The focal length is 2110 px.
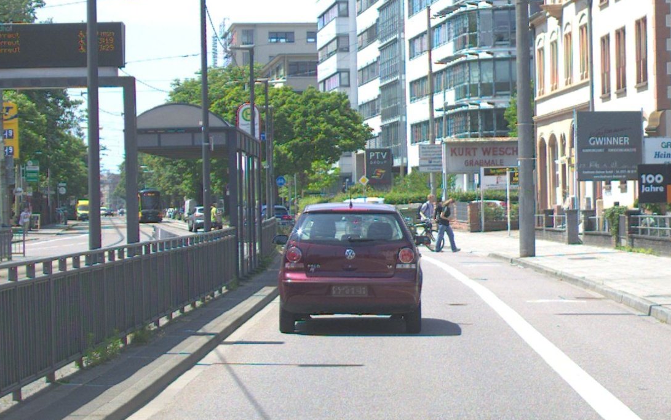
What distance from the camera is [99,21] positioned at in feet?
72.6

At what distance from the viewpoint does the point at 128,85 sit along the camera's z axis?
22378mm

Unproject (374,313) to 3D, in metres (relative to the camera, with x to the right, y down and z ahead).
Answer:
(0.42, 1.10, 22.76)

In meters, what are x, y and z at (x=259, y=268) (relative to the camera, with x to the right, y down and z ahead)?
(-1.29, 0.99, 35.99)

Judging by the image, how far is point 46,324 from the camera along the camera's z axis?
1520 cm

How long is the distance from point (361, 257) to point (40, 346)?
8.28 m

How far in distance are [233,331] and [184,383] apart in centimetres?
527

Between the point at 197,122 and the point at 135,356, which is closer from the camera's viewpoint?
the point at 135,356

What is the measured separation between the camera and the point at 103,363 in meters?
17.4

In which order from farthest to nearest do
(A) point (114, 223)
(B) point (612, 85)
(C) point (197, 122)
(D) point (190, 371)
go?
(B) point (612, 85), (C) point (197, 122), (A) point (114, 223), (D) point (190, 371)

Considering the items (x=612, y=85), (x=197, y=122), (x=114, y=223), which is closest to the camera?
(x=114, y=223)

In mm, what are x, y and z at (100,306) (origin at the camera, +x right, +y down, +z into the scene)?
(-1954, 794, 17637)

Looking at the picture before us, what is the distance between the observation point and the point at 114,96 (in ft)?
63.9

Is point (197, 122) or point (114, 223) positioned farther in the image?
point (197, 122)

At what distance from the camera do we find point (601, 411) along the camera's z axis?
1478 centimetres

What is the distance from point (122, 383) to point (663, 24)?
55.0m

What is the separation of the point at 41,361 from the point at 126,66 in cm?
771

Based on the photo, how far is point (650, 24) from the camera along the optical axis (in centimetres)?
7122

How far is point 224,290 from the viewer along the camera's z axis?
28.8 metres

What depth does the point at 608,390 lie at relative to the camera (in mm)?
16366

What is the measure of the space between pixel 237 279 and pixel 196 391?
1502 centimetres

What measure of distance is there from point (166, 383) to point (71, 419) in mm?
2939
